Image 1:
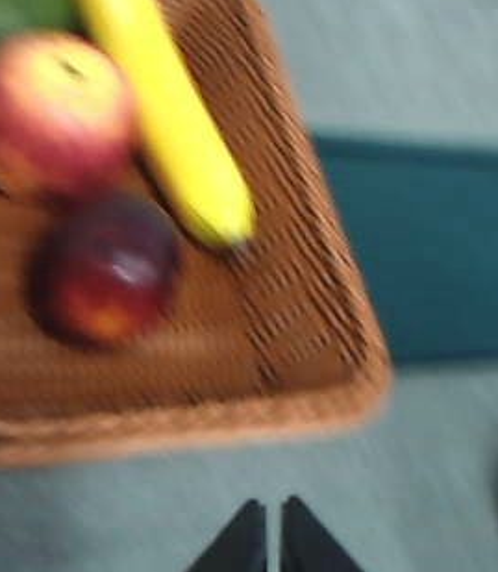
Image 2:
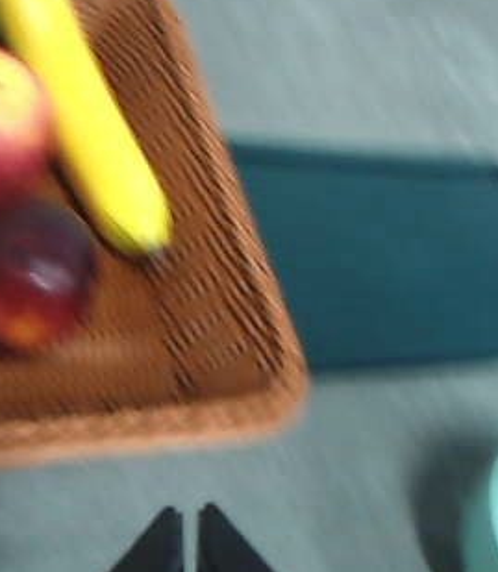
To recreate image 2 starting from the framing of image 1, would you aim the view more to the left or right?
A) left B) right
B
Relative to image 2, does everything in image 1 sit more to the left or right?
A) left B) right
B
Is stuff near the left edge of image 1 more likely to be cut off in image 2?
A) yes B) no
A
